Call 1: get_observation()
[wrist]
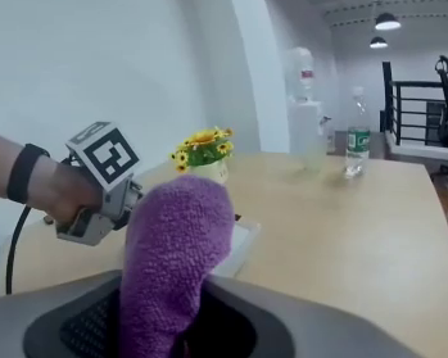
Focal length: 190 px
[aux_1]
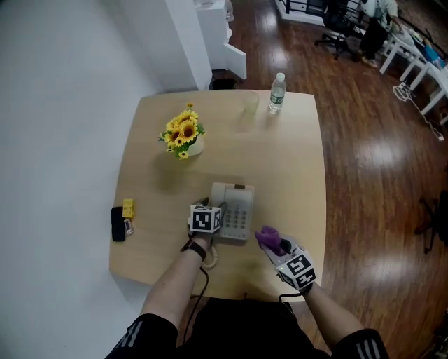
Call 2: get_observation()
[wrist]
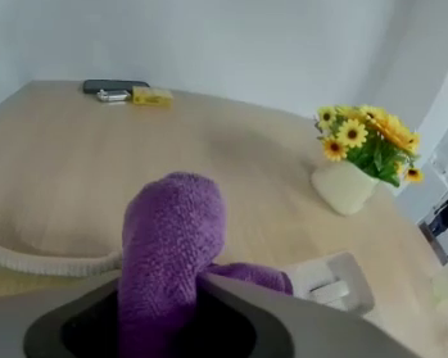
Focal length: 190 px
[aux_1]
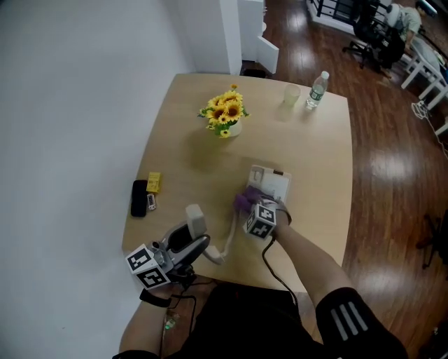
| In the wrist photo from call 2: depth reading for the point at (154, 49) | 0.432 m |
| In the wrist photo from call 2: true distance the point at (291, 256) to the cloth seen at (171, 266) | 0.181 m |
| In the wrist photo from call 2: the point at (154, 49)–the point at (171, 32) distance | 0.062 m |
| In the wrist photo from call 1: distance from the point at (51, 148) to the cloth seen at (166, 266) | 0.769 m |
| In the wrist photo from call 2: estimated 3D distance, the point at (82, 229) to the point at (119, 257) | 0.049 m |
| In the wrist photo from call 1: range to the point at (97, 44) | 0.605 m |
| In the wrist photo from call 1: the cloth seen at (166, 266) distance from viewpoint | 0.077 m |
